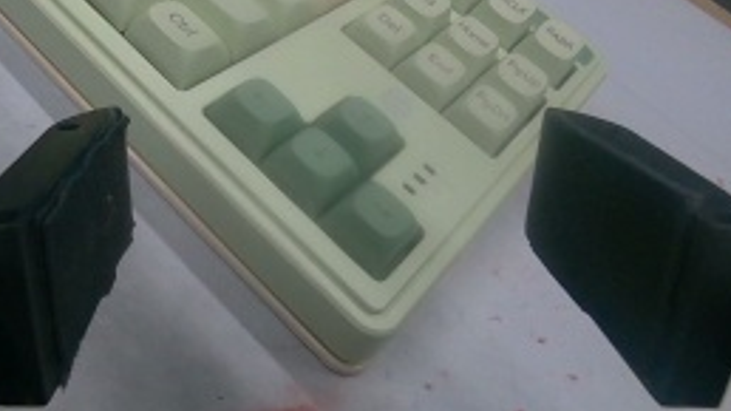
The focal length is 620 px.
Query: The green arrow key located at <321, 165>: how wide, in inches? Reply in plain English.
Result: Something like 0.6 inches.
